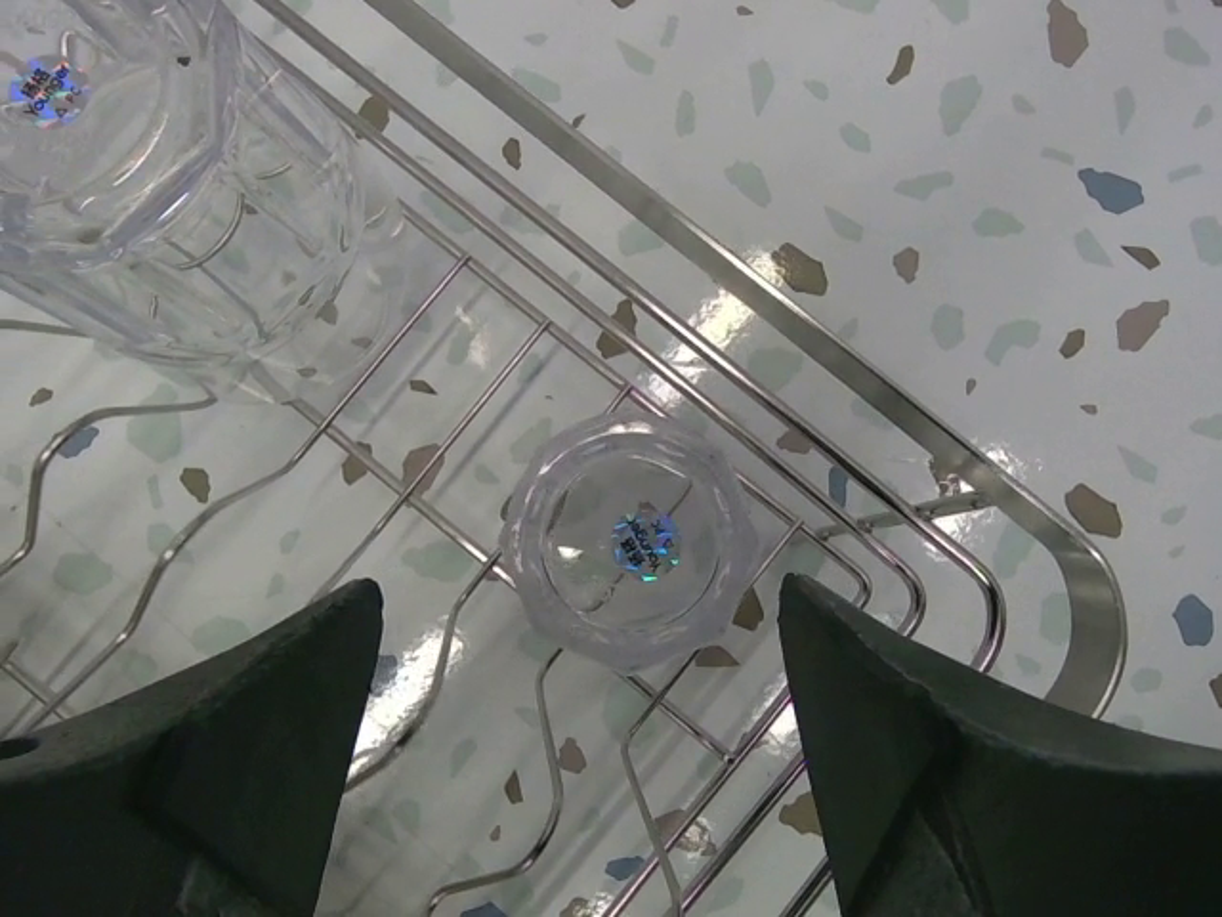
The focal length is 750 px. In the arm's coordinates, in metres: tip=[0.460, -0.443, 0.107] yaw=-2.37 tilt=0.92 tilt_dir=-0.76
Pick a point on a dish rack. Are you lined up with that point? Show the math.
Dish rack: pixel (527, 342)
Where the gripper would land, going straight down: (607, 562)
Error right in the image: about -0.025 m
Error up in the image: about 0.069 m
Image right, in the arm's axes = (cos(yaw), sin(yaw)) = (cos(-2.37), sin(-2.37)) = (-0.717, -0.697)
Image up, in the arm's axes = (-sin(yaw), cos(yaw)) = (0.697, -0.717)
Move = error right * image right + error up * image up = -0.025 * (-0.717, -0.697) + 0.069 * (0.697, -0.717) = (0.066, -0.032) m
Target = tip + move = (0.460, -0.443) + (0.066, -0.032) = (0.526, -0.475) m
Length of the move = sqrt(0.066^2 + (-0.032)^2) = 0.073 m
Lined up (within 0.02 m)? 0.073 >= 0.02, so no
